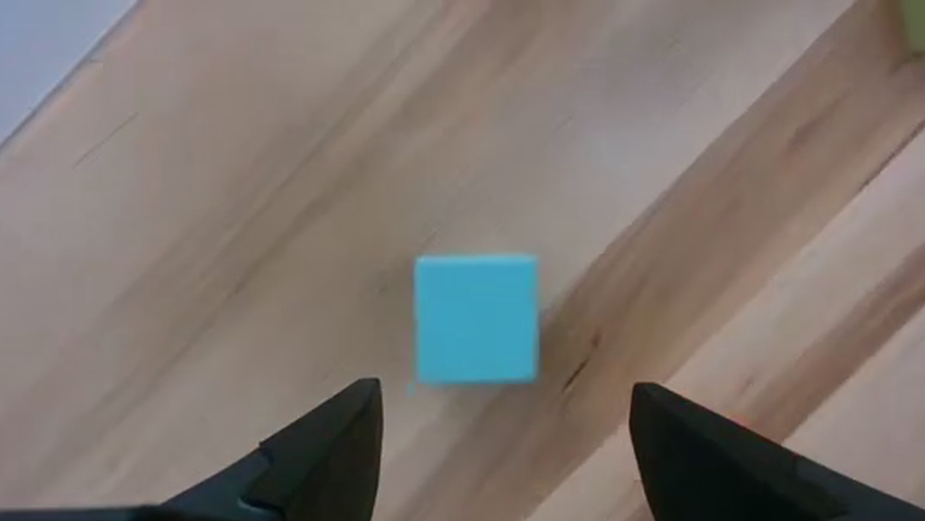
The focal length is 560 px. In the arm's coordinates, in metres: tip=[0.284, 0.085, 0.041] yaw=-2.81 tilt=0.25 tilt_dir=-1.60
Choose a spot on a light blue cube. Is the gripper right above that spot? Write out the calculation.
Light blue cube: at (477, 321)
Going straight down, the gripper lands at: (506, 382)
Offset right in the picture ≈ -0.007 m
Offset up in the picture ≈ 0.015 m
Picture right, in the arm's axes = (cos(yaw), sin(yaw)) = (cos(-2.81), sin(-2.81)) = (-0.946, -0.326)
Picture up, in the arm's axes = (-sin(yaw), cos(yaw)) = (0.326, -0.946)
Move = offset right * picture right + offset up * picture up = -0.007 * (-0.946, -0.326) + 0.015 * (0.326, -0.946) = (0.012, -0.012) m
Target = tip + move = (0.284, 0.085) + (0.012, -0.012) = (0.296, 0.073) m
Length of the move = sqrt(0.012^2 + (-0.012)^2) = 0.017 m
Lined up (within 0.02 m)? 0.017 < 0.02, so yes
